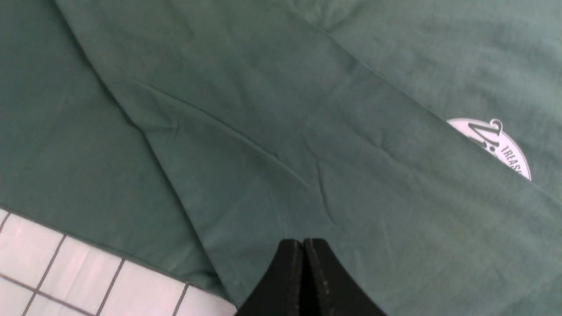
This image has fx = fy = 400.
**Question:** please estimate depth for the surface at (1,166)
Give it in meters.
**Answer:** 0.285 m

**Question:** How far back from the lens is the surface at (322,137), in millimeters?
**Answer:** 296 mm

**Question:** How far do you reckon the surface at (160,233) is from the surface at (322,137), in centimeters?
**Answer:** 13.4 cm

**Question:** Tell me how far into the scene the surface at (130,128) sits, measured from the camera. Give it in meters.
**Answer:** 0.299 m

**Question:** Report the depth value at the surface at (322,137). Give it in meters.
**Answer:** 0.296 m

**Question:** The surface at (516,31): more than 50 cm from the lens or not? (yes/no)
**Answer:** no

